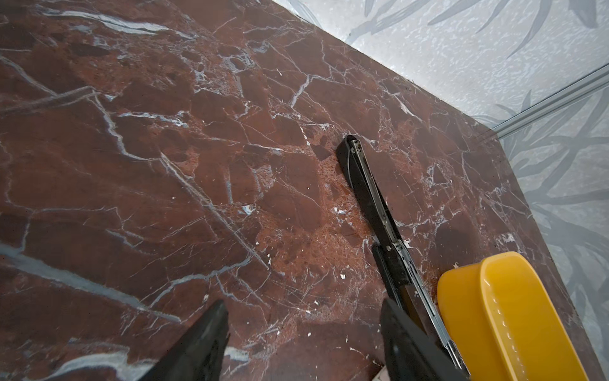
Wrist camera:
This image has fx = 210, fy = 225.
the spot at pixel (398, 236) vs the spot at pixel (177, 245) nearer camera	the spot at pixel (177, 245)
the spot at pixel (488, 314) depth value	22.2 cm
foreground pick, the spot at pixel (438, 157) vs the spot at pixel (452, 325)	the spot at pixel (452, 325)
distance camera to the spot at pixel (58, 172)	16.0 cm
range to the spot at pixel (536, 302)	29.6 cm
